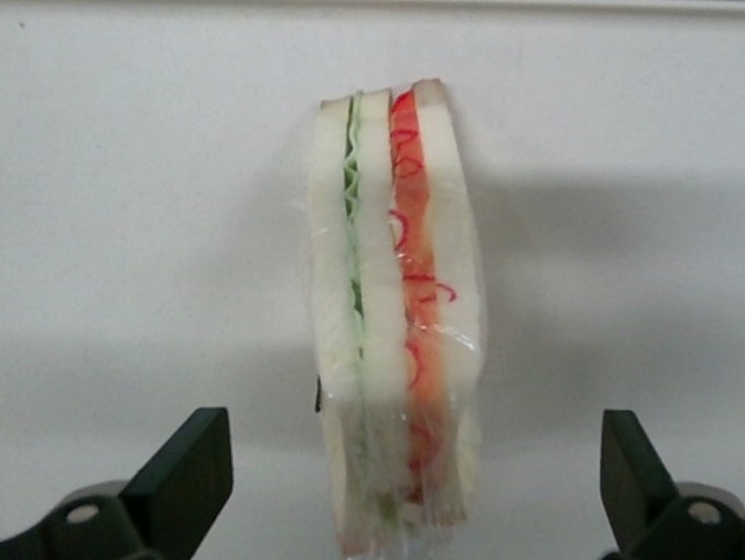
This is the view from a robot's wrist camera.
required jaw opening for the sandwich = 4.9 cm
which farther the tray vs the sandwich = the tray
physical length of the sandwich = 14.8 cm
